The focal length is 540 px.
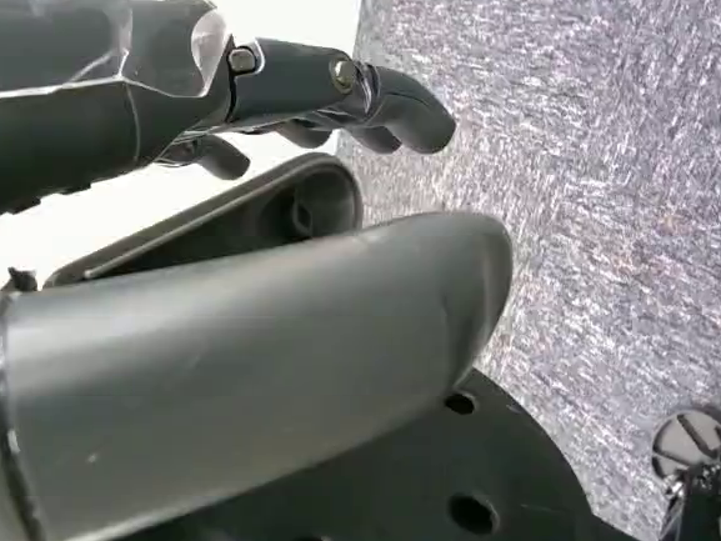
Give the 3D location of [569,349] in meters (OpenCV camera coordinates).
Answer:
(0.241, 0.092, 0.646)

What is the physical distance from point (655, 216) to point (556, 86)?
18.9 centimetres

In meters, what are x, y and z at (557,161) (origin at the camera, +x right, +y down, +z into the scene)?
(0.224, -0.125, 0.638)

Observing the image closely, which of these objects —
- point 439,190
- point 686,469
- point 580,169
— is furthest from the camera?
point 439,190

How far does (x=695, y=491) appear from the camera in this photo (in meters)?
0.463

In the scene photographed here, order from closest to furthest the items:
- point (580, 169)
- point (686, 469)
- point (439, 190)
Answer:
point (686, 469) → point (580, 169) → point (439, 190)

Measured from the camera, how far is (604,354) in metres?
0.609

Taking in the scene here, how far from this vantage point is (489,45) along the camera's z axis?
0.711 m

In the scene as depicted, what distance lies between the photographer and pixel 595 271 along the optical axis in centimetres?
61.1

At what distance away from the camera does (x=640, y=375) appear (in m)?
0.576

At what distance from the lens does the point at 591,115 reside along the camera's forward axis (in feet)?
1.960

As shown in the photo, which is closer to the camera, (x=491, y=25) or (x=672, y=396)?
(x=672, y=396)

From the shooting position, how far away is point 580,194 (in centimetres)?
61.9

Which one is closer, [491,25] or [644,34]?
[644,34]

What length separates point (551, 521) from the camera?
4.21 inches

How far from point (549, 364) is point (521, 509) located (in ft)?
1.982

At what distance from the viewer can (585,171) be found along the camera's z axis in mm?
610

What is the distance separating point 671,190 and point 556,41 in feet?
0.708

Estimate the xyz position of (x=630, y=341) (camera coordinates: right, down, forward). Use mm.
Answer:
(279, 75, 582)

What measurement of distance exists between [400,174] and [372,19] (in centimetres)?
27.6

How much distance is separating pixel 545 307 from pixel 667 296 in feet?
0.481

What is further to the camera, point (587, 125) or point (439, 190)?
point (439, 190)

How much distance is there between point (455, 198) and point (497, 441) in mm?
694
